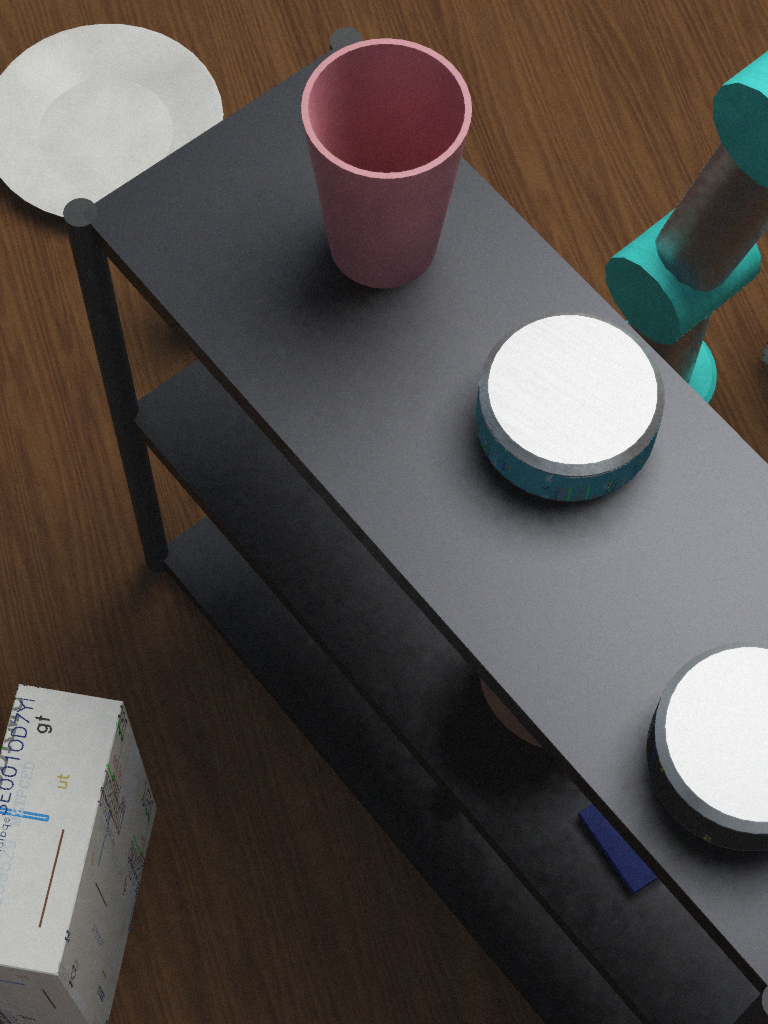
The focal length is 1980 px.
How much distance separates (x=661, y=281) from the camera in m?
1.241

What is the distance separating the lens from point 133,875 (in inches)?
49.09

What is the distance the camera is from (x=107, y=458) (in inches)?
55.36

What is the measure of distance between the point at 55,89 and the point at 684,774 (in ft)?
2.992

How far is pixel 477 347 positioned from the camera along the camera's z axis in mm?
951

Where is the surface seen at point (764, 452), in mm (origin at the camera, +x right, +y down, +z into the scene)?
(271, -42, 1416)

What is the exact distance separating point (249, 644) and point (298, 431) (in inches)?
16.63

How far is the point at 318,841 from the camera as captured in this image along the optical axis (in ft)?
4.237

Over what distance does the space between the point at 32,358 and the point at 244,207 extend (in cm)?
49.4

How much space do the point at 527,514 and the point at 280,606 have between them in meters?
0.454

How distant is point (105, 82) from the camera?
153.8cm

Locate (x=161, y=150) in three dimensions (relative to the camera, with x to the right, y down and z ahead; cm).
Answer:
(-17.0, -27.6, 151.2)

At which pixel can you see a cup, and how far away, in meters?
(385, 132), 0.941 meters

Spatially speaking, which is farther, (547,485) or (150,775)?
(150,775)

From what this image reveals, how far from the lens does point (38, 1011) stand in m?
1.158

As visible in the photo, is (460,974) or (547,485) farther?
(460,974)

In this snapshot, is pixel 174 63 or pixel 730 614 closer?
pixel 730 614

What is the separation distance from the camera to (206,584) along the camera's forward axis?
53.10 inches
